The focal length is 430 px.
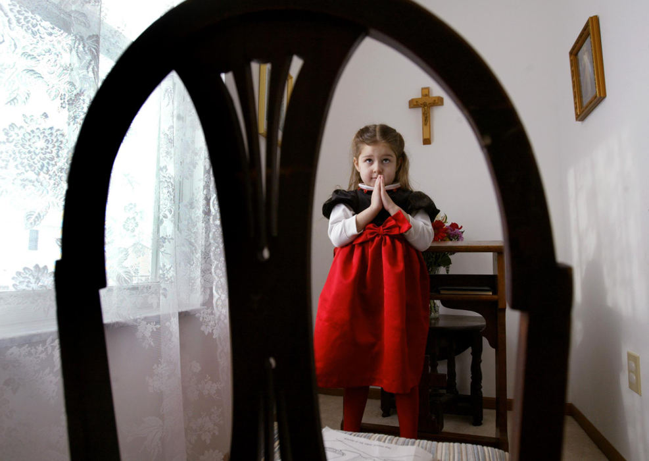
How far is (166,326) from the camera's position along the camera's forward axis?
3.52 feet

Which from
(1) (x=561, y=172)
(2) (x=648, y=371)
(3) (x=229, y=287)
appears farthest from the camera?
(1) (x=561, y=172)

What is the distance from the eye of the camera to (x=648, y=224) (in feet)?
3.71

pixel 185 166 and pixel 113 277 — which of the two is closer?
pixel 113 277

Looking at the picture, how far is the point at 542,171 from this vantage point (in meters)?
1.98

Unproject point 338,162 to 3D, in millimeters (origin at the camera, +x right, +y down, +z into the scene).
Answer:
(74, -362, 2297)

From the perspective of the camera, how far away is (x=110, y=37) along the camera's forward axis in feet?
3.24

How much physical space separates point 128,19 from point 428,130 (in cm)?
149

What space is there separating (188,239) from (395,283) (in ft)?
1.93

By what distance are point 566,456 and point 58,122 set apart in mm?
1699

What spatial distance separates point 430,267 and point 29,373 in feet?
4.41

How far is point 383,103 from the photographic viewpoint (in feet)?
7.43

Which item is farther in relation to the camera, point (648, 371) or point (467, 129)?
point (467, 129)

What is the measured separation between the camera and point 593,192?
155 cm

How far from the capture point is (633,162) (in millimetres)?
1211

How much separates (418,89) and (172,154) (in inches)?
59.0

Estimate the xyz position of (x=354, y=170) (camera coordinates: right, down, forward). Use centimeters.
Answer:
(11, -21, 149)

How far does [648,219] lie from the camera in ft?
3.70

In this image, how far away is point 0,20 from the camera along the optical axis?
27.6 inches

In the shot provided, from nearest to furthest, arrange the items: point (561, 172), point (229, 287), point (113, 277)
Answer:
point (229, 287), point (113, 277), point (561, 172)

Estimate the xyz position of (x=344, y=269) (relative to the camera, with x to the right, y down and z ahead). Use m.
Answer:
(0.06, 0.12, 1.26)

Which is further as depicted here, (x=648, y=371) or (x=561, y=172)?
(x=561, y=172)

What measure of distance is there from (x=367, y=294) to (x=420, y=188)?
109cm
